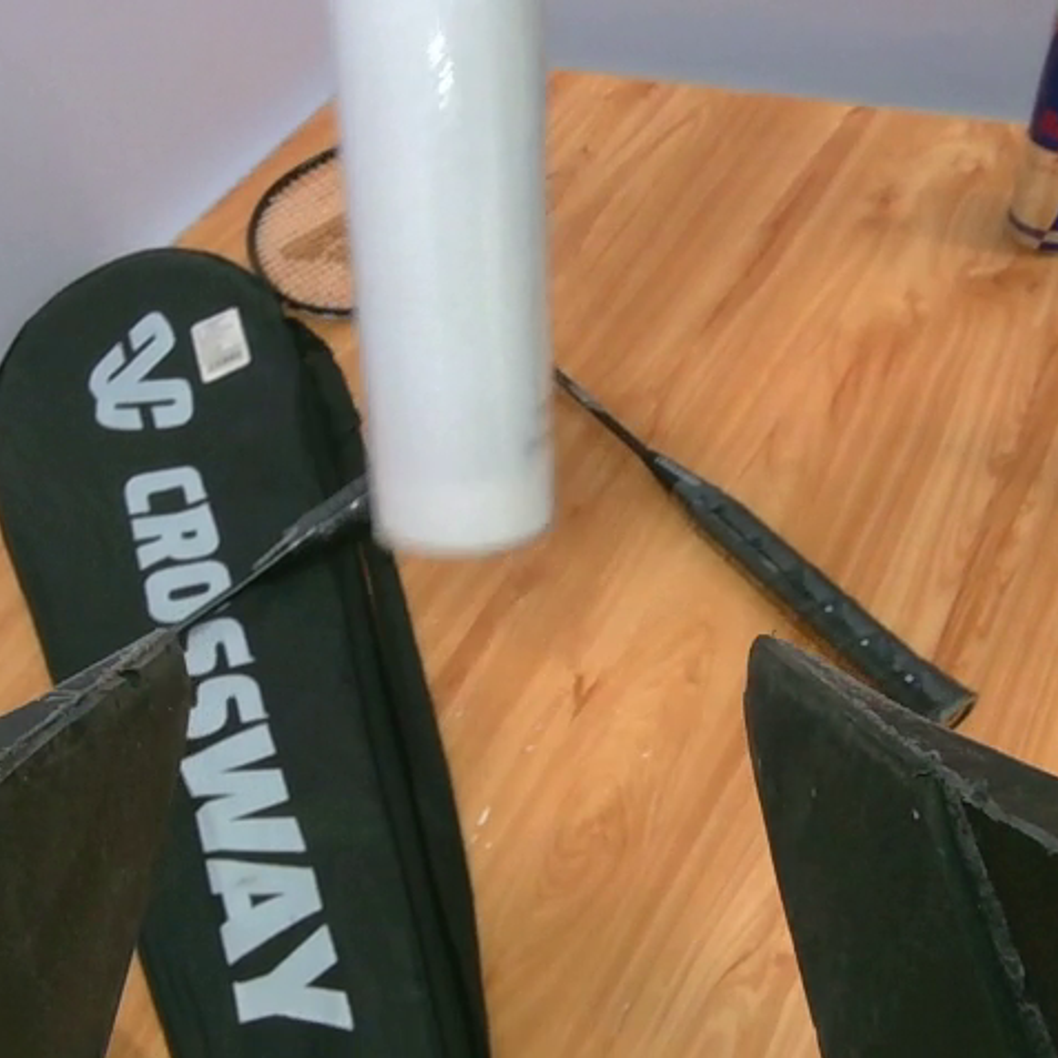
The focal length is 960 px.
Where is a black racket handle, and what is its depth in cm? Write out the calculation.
Pixel: (859, 637)
Edges: (664, 478), (960, 719)
Apparent size = √((960 - 664)² + (719 - 478)²) = 382 px
True size ≈ 18.1 cm
Depth = focal length · true size / apparent size = 960 · 18.1 / 382 = 45.5 cm
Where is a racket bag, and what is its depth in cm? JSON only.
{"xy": [165, 420], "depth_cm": 63.7}
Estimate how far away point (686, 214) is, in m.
0.660
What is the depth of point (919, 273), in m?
0.578
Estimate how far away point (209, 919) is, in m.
0.422
